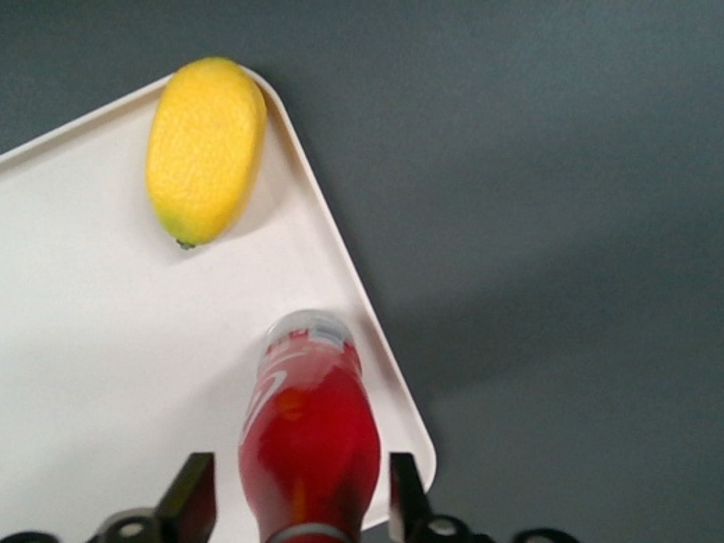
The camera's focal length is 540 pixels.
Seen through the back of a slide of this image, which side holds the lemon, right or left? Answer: Right
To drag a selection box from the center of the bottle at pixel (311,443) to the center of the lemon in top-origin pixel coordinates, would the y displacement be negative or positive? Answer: Negative
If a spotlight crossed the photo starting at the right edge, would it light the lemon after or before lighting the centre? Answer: After
